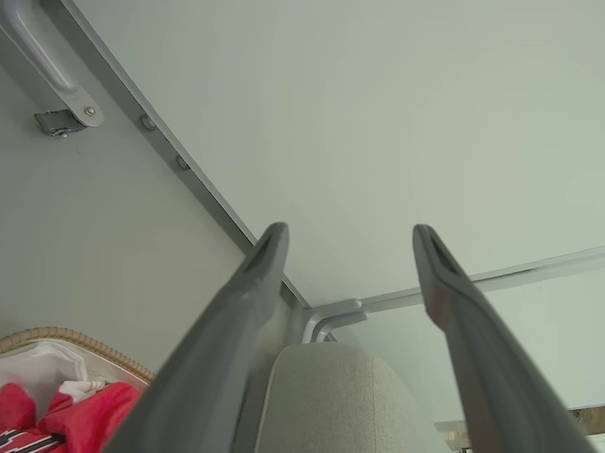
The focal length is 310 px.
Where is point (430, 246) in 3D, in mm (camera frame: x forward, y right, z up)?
(87, 38, -6)

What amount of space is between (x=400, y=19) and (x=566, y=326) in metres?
1.008

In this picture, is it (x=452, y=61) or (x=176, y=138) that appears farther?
(x=176, y=138)

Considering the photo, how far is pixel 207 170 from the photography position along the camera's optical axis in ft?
2.323

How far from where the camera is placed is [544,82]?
0.447 m

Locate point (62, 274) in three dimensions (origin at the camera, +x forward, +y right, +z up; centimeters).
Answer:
(49.7, -36.0, -7.1)

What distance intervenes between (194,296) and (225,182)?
0.263 m

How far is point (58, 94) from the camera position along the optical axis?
484 mm

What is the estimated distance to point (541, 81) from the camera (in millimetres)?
449

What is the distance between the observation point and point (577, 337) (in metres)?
0.870

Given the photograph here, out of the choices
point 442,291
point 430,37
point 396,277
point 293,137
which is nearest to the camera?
point 442,291

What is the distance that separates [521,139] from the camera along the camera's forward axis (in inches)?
20.43

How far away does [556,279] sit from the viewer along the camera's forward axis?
73.0 cm

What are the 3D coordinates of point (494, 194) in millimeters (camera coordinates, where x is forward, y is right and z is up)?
(612, 417, 69)

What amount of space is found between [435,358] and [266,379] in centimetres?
72.6

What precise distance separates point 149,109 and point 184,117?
72 millimetres

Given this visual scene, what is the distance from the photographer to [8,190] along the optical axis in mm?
464

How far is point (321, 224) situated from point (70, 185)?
0.487 meters

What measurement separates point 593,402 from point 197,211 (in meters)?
1.660

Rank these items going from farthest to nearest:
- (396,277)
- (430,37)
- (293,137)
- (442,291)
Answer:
(396,277)
(293,137)
(430,37)
(442,291)

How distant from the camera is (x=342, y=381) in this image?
0.598 m

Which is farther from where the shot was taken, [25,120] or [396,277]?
[396,277]

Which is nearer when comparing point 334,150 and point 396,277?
point 334,150
